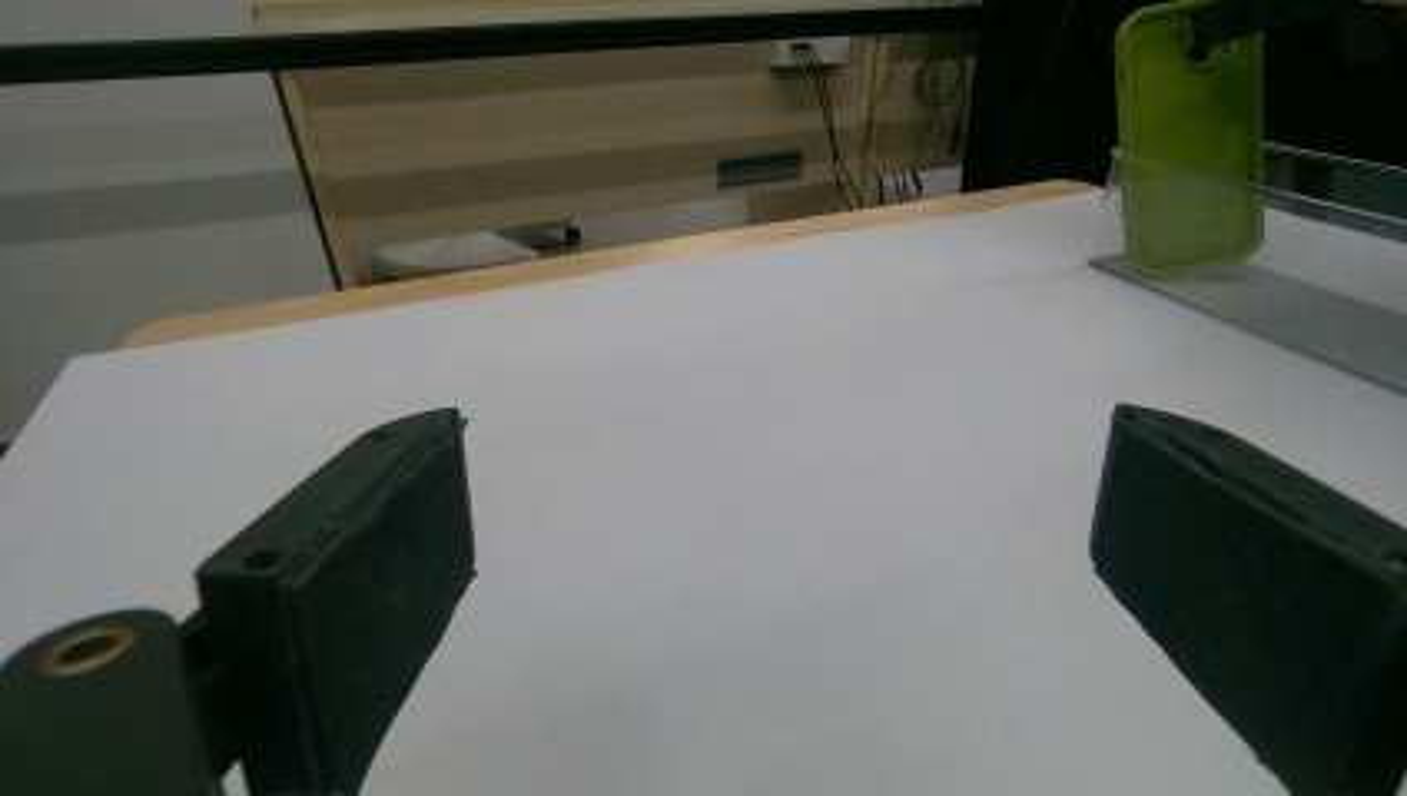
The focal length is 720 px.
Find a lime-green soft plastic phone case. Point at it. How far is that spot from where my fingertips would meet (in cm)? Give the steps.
Where the fingertips would meet: pixel (765, 445), depth ~ 11.4 cm
Lime-green soft plastic phone case: pixel (1189, 91), depth ~ 42.7 cm
Forward = object depth - fingertip depth = 42.7 - 11.4 = 31.3 cm
Right of the fingertips ~ 28.1 cm
Down from the fingertips ~ -19.1 cm
Straight-line distance = sqrt(forward**2 + right**2 + down**2) = sqrt(31.3**2 + 28.1**2 + (-19.1)**2) = 46.2 cm
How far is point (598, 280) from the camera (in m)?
0.458
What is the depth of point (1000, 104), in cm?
142.9
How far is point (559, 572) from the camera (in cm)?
24.0
